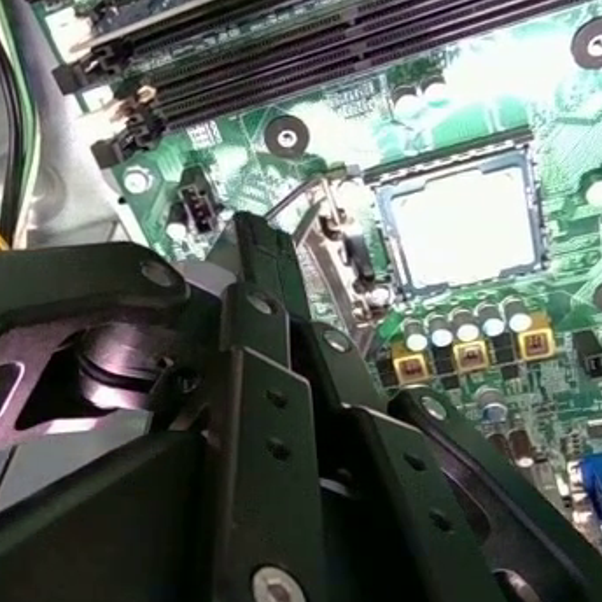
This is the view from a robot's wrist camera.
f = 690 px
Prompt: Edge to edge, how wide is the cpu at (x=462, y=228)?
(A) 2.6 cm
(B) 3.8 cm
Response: B

